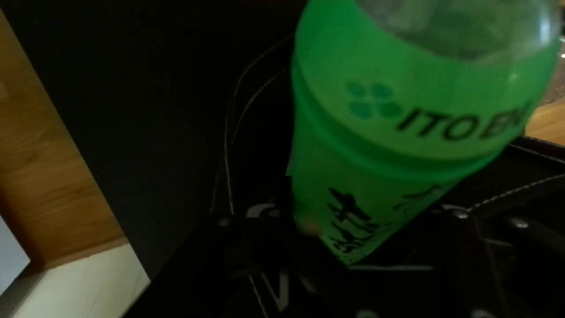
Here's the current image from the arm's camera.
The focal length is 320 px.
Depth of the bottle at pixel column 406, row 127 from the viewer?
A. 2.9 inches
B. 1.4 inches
A
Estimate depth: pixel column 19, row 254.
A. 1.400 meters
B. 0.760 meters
B
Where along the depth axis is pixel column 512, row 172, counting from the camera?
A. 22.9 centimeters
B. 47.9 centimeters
A
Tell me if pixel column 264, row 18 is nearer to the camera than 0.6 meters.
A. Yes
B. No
A
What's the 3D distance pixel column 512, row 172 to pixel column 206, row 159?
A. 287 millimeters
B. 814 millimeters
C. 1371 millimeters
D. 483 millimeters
A
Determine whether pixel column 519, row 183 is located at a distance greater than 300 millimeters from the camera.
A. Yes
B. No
B
